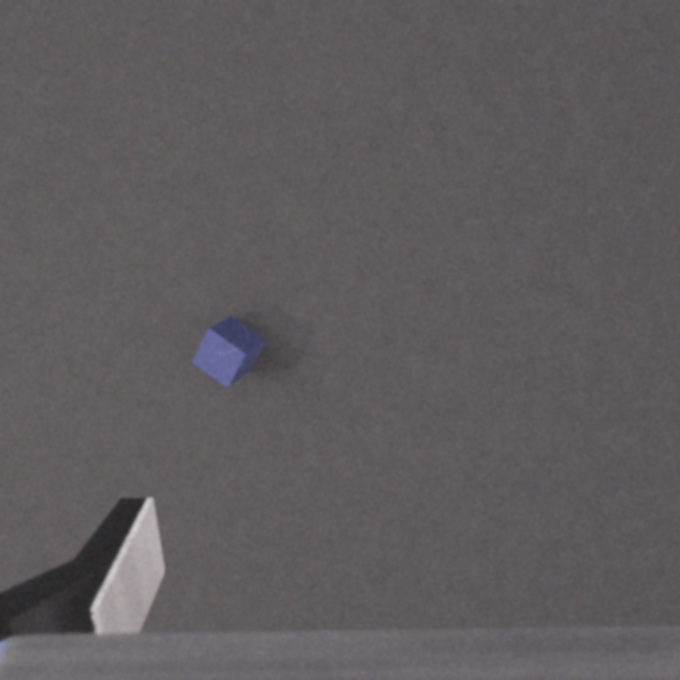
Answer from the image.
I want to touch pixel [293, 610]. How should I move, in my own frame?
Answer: 5.6 cm to the left; 17.0 cm down; 17.9 cm forward
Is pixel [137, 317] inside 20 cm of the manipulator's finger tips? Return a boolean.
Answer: false
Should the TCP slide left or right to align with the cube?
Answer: left
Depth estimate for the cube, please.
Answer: 31.8 cm
